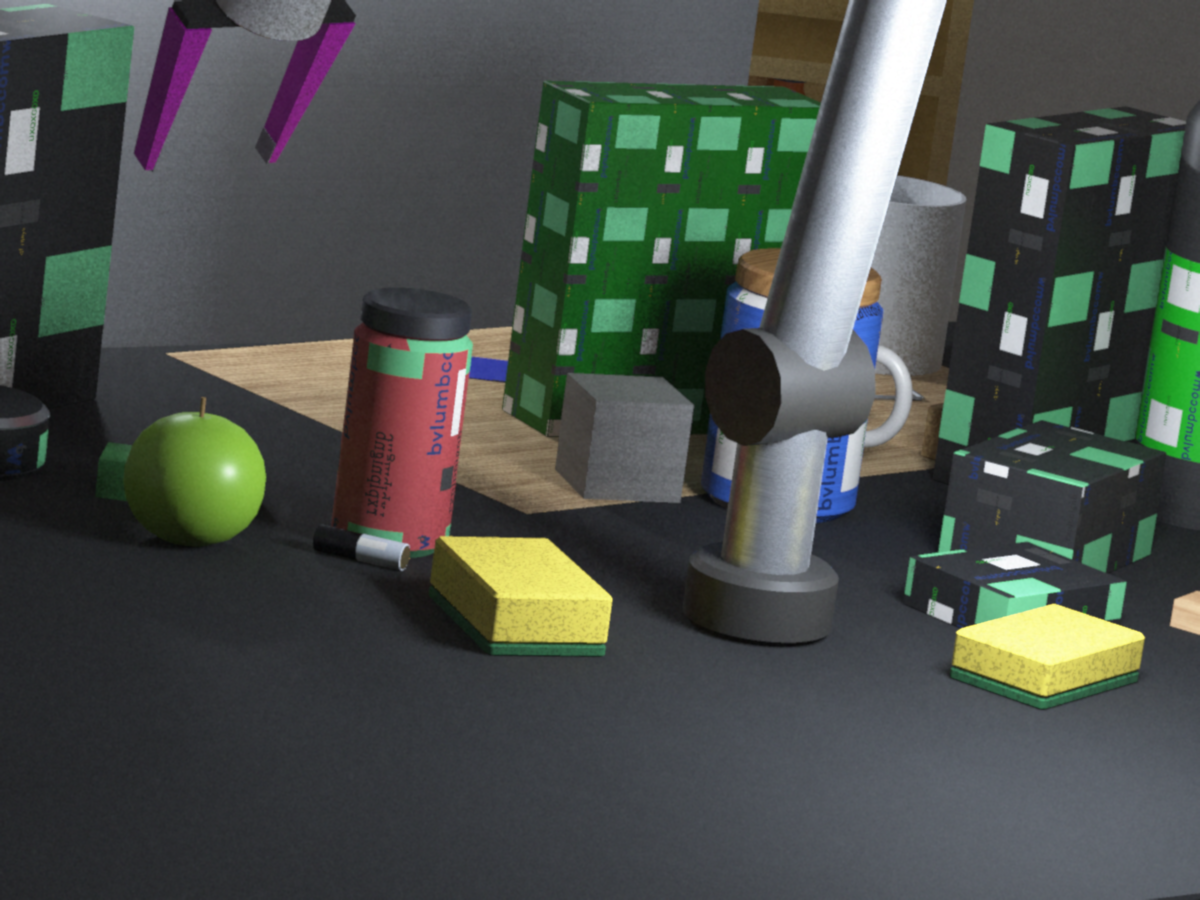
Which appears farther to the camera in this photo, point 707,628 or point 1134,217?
point 1134,217

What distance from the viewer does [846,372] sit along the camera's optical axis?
2.407m

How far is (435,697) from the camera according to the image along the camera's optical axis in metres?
2.271

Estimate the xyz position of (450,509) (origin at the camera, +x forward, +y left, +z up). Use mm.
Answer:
(2503, 79, -31)

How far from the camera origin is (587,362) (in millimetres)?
2768

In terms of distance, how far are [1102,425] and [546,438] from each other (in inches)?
13.05

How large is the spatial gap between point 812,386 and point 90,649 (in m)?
0.393

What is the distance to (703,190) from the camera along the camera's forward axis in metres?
2.772

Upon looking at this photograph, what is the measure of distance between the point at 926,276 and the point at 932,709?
71.0cm

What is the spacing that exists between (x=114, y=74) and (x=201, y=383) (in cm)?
21.7

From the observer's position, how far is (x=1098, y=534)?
8.564ft

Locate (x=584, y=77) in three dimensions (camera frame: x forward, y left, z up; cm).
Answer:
(334.5, 1.1, 26.3)

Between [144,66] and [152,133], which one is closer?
[152,133]

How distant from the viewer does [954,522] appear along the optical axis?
261.7cm

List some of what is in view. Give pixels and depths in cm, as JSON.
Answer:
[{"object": "box", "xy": [1060, 276], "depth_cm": 272.3}]

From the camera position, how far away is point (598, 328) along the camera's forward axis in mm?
2765

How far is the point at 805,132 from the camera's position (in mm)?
2795

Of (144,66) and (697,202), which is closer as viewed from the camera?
(697,202)
